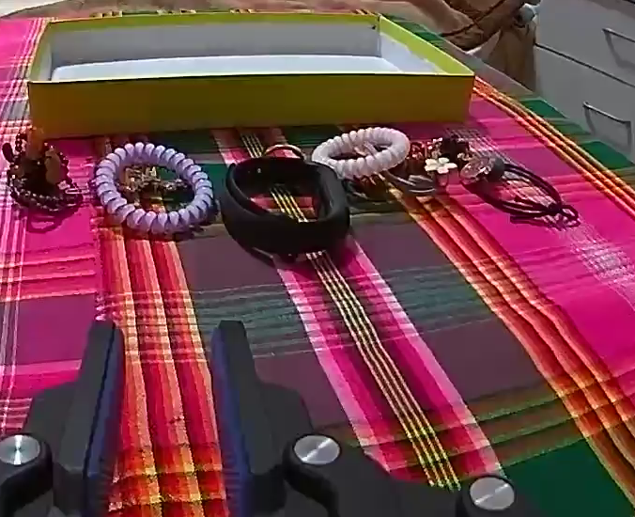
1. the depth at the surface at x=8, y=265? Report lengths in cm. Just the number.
20.5
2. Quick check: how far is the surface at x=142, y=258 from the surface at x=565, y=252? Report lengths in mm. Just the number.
199
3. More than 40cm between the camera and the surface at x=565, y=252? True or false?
false
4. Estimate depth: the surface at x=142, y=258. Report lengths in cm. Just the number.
22.1
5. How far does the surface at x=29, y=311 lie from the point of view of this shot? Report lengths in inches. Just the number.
7.4
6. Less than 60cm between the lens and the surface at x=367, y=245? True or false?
true
